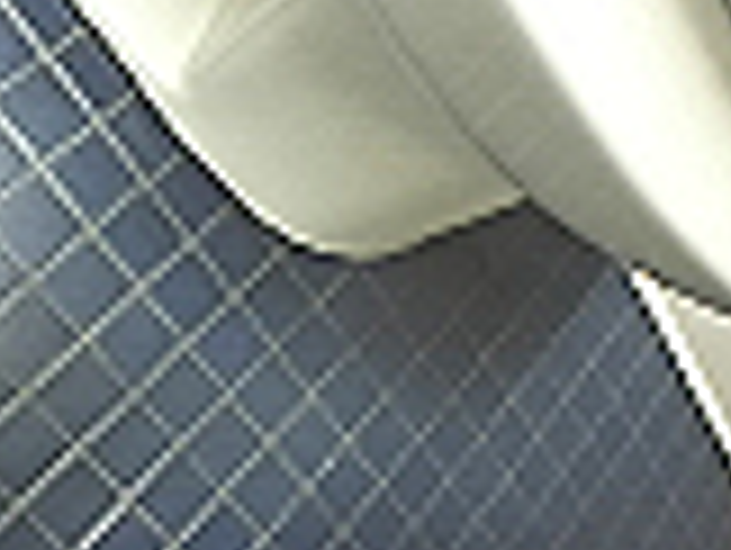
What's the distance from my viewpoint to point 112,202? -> 57.2 cm
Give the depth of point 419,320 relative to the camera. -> 70.6 cm
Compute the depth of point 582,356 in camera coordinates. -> 83.0 cm
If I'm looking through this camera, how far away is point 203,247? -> 60.1 cm
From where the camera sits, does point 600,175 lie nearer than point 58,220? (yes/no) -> yes
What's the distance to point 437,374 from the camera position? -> 71.4 cm
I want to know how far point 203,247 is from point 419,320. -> 20.7 cm
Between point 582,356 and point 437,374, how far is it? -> 19.5 cm
